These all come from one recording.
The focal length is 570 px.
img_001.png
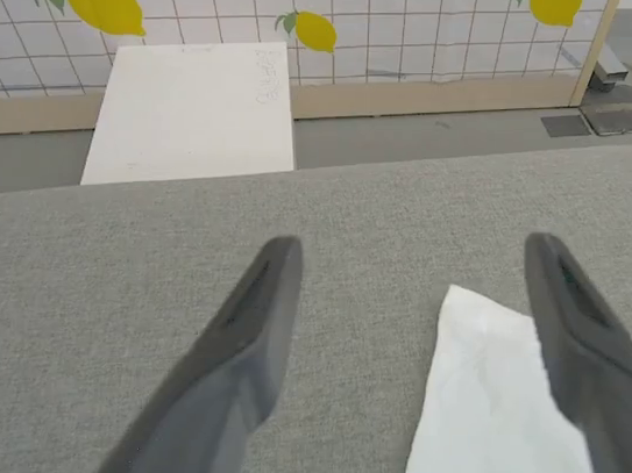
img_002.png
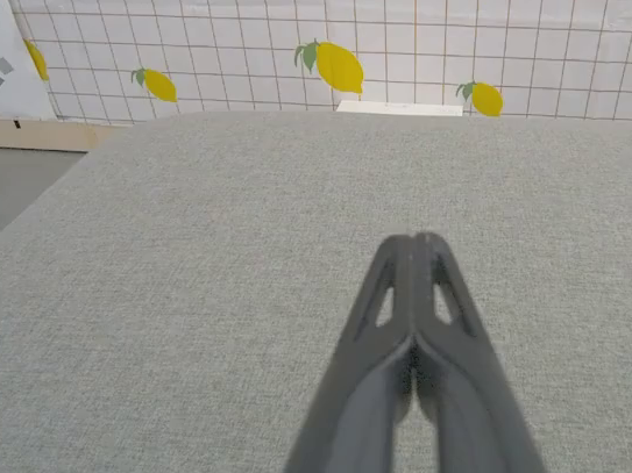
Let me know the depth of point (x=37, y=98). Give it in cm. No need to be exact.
I'd say 116cm.
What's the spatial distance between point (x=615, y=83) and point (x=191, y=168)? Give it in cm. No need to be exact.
Roughly 76cm.
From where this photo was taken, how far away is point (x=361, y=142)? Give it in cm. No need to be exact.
I'd say 43cm.
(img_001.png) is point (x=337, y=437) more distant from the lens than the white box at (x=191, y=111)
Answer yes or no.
no
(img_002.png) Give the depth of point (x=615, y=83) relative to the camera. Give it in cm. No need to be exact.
87cm, roughly.
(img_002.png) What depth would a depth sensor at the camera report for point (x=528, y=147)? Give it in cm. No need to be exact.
Depth: 40cm.
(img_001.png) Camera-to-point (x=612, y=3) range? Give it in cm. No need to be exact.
I'd estimate 75cm.
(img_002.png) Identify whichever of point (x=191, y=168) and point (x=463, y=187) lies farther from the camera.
I'd go with point (x=191, y=168).
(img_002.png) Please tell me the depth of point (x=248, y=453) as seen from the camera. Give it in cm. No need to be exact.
I'd estimate 24cm.
